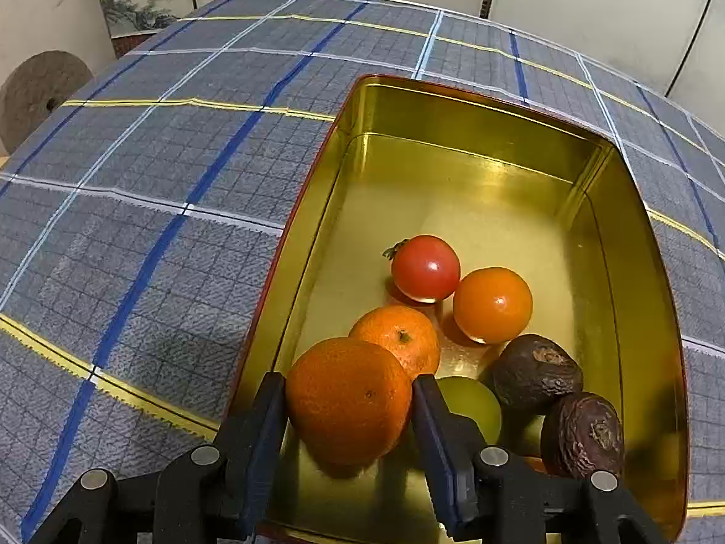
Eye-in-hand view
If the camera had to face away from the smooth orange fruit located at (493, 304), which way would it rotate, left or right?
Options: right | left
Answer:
left
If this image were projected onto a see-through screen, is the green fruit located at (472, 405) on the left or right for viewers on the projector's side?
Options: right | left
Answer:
right
